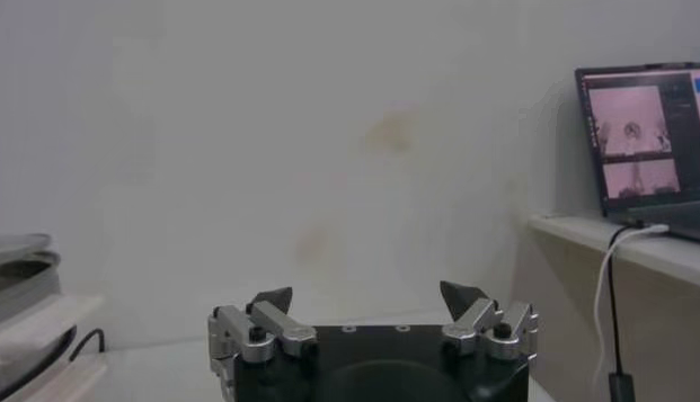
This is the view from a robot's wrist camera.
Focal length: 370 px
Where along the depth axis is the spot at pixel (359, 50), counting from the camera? About 24.2 inches from the camera.
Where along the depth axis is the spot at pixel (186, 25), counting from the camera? About 22.7 inches from the camera.
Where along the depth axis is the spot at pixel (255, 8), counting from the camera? About 23.1 inches from the camera.
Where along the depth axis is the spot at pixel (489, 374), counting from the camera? About 5.4 inches from the camera.
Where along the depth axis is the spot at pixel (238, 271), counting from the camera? About 24.7 inches from the camera.
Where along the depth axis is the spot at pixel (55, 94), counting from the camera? About 22.3 inches from the camera.
